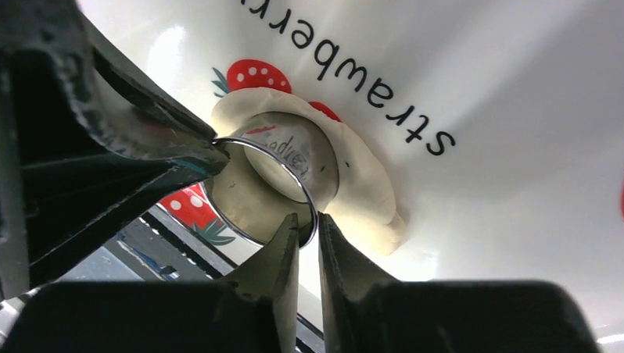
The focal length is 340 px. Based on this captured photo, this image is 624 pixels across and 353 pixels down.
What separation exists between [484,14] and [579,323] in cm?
9.5

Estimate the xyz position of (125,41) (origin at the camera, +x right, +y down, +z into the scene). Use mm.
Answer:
(-98, -71, 177)

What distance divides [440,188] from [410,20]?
0.219ft

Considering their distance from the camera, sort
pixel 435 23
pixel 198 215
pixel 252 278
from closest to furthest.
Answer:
pixel 252 278
pixel 435 23
pixel 198 215

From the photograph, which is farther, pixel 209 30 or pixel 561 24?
pixel 209 30

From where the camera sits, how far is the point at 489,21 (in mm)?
100

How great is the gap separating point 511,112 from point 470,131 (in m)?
0.014

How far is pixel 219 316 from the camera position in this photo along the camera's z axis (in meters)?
0.032

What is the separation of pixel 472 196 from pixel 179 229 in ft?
0.747

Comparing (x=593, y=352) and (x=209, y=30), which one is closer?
(x=593, y=352)

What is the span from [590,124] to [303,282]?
17.6 centimetres

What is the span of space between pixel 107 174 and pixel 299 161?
0.066 metres

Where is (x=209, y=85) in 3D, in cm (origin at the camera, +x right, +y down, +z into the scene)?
(-5.0, -4.5, 16.8)

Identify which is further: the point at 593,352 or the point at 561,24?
the point at 561,24

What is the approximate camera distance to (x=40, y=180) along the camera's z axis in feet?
0.267

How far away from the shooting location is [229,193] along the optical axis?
166 millimetres

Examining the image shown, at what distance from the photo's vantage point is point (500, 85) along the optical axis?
0.108 meters

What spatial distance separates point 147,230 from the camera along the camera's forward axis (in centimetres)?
30.7

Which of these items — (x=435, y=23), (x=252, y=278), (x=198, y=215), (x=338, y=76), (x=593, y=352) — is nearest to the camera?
(x=593, y=352)

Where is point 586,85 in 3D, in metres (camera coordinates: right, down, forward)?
(0.080, -0.027, 0.098)

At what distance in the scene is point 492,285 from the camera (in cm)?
3.4

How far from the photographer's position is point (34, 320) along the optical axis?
32 mm

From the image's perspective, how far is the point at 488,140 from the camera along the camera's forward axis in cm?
12.0
